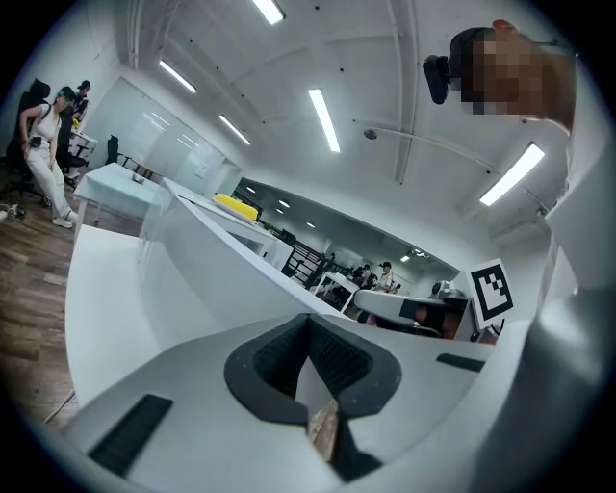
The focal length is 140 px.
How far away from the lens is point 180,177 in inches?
134.80

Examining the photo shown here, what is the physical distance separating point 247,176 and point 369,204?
4439 millimetres

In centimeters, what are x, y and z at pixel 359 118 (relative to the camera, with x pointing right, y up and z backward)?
(100.7, 239.6, -217.6)

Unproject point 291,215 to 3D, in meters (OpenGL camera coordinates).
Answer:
(-0.619, 1.156, -5.690)

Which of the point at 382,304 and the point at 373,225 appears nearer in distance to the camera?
the point at 382,304

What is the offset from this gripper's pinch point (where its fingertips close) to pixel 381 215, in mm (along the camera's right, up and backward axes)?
(1699, 716, -2959)

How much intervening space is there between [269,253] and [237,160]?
5.873 metres

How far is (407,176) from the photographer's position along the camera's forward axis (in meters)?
2.671

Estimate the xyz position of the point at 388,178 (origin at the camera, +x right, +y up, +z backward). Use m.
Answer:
(1.940, 1.562, -3.022)

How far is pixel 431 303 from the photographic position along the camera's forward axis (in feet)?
0.413

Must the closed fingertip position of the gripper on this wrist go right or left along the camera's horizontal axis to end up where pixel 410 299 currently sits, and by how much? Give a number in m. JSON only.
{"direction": "right", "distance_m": 0.110}

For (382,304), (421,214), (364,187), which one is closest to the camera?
(382,304)

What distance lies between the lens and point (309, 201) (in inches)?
153.34

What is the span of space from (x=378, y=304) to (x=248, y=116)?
5.566 meters

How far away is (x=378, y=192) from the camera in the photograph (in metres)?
3.116

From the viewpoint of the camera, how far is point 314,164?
387.4 cm

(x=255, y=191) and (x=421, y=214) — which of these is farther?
(x=255, y=191)

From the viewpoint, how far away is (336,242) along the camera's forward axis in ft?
16.855

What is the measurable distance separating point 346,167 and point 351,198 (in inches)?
36.10

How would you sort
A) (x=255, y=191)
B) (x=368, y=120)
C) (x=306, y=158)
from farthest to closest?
(x=255, y=191) > (x=306, y=158) > (x=368, y=120)

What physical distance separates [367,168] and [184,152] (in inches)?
206.91

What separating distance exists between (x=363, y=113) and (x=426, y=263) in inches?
204.76

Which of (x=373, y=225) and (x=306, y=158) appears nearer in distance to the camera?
(x=373, y=225)

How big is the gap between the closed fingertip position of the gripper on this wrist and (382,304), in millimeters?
100

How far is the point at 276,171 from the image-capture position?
446.3 centimetres

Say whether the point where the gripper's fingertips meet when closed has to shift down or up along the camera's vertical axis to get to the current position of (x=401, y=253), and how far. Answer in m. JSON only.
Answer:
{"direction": "down", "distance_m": 0.276}

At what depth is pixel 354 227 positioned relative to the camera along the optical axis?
4932 millimetres
